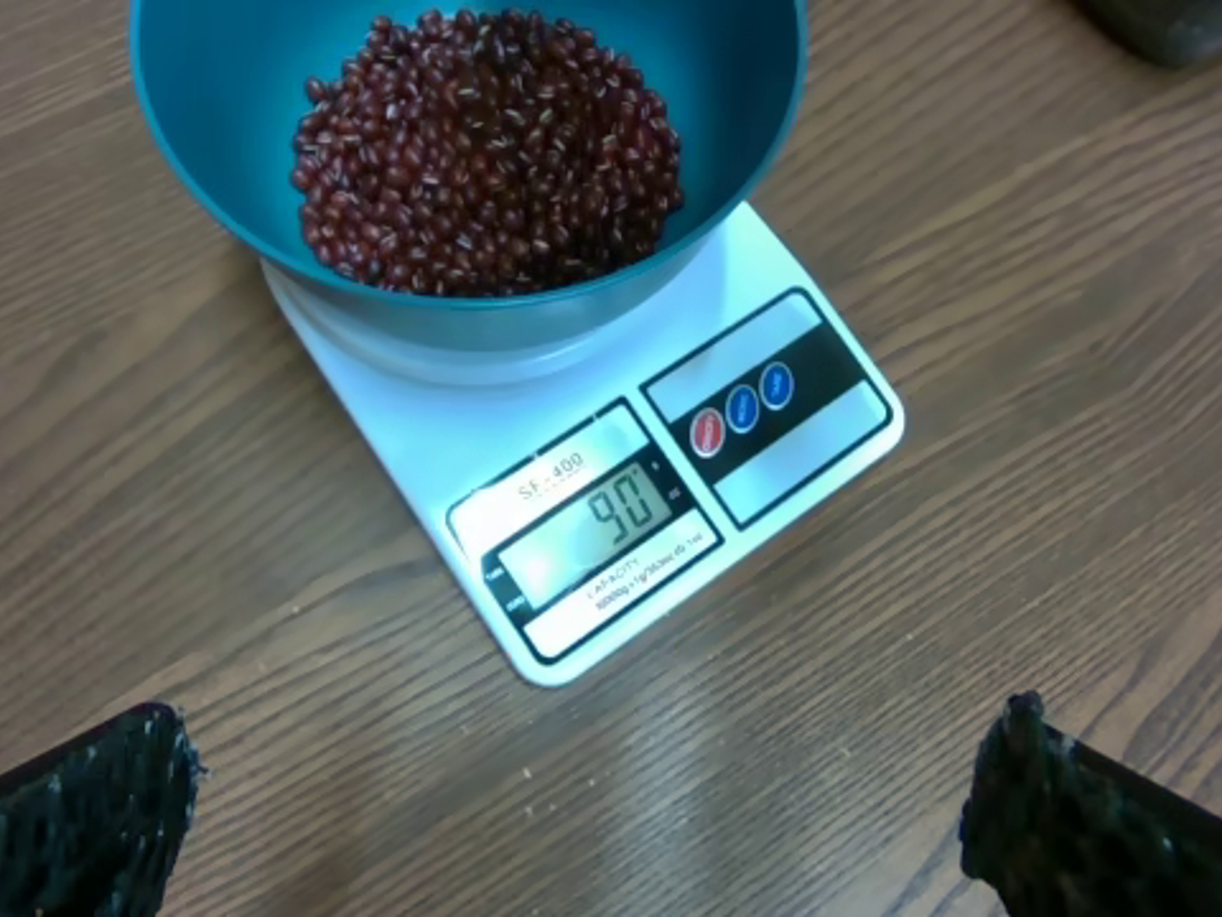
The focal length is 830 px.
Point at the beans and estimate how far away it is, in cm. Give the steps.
Pixel: (492, 141)
Edges: (296, 154), (678, 154)
Size in pixels = 678 - 296 = 382 px
True size ~ 11.9 cm
Distance from the camera = focal length * true size / size in pixels = 830 * 11.9 / 382 = 25.9 cm
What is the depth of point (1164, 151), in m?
0.331
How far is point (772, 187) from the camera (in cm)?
31.4
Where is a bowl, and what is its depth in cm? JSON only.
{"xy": [215, 128], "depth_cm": 21.8}
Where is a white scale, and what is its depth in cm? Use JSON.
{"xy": [444, 419], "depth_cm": 25.6}
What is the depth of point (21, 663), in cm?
24.8
